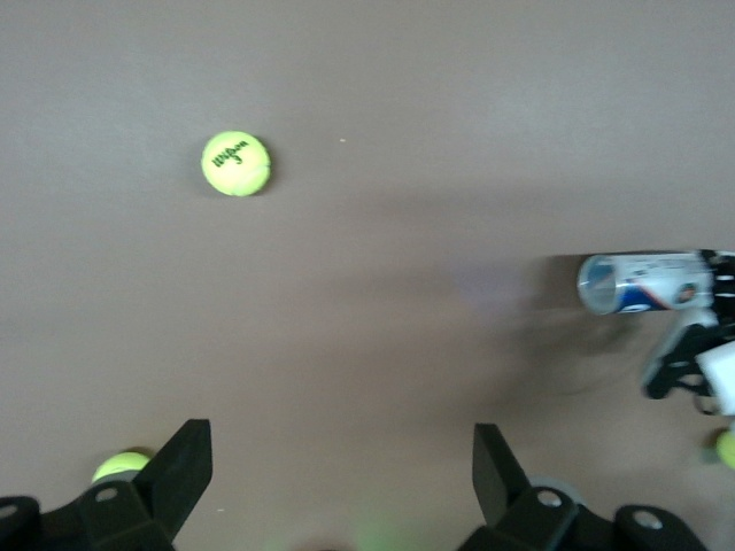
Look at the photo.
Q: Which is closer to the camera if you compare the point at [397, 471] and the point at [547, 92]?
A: The point at [547, 92].
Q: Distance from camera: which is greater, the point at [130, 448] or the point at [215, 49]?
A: The point at [130, 448].
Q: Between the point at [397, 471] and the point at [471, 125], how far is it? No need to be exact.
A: Around 49 cm.
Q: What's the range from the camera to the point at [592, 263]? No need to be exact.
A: Around 58 cm.
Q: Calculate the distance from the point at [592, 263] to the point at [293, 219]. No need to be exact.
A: Around 39 cm.
